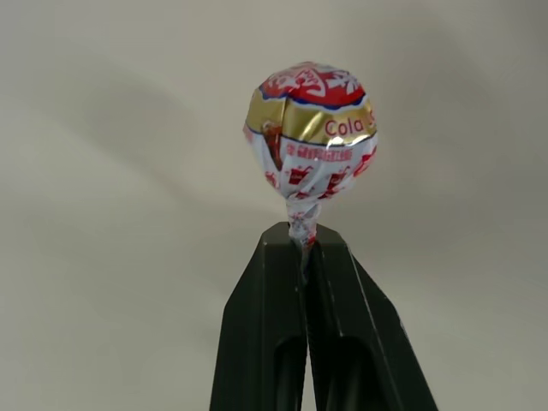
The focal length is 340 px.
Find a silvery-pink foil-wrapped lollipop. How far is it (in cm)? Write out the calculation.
Position in the image: (312, 139)
Edges: (263, 171), (374, 120)
Size in the image = √((374 − 263)² + (171 − 120)²) = 122 px
True size ≈ 2.5 cm
Depth = focal length × true size / size in the image = 340 × 2.5 / 122 = 7.0 cm
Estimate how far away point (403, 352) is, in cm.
5.9
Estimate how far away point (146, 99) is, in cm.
11.4
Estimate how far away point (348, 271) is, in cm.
7.1
